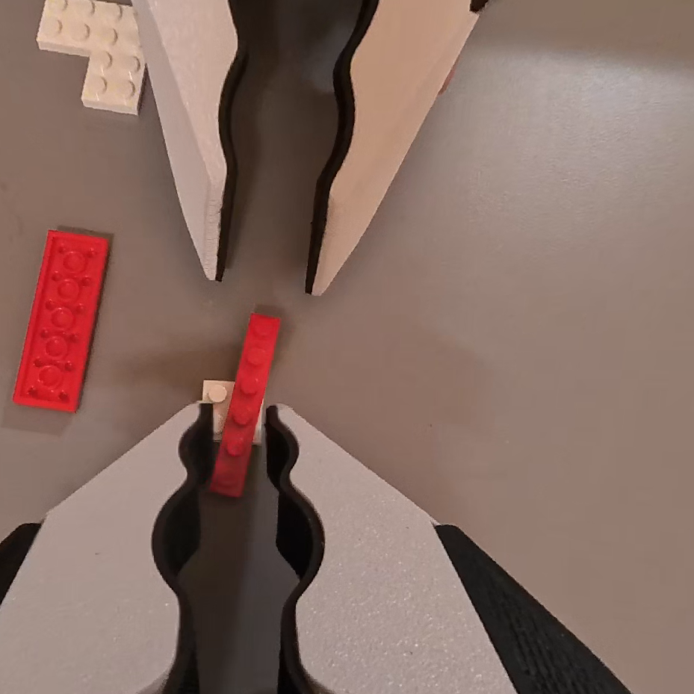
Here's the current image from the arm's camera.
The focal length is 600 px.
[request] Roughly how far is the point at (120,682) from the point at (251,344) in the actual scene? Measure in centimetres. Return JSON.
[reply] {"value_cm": 10.4}
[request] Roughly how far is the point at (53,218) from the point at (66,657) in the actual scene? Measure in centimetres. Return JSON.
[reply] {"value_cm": 13.5}
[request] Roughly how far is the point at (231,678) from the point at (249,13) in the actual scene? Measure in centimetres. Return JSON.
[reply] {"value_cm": 19.0}
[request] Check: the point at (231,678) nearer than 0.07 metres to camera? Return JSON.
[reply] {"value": false}
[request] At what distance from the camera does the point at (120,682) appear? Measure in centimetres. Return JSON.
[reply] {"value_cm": 6.1}
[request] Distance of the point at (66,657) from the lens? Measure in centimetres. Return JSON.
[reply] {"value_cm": 6.3}
